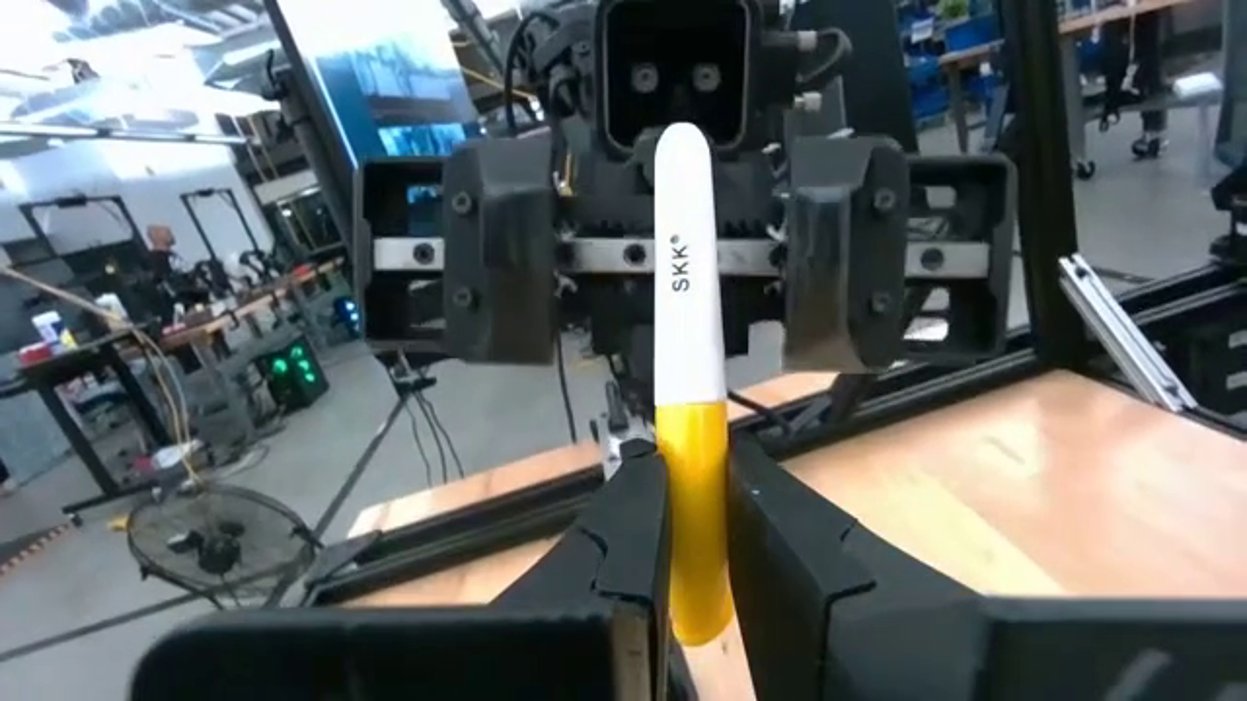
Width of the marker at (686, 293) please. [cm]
1.1 centimeters
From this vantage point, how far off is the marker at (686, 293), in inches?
4.2 inches
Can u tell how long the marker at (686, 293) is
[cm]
9.0 centimeters
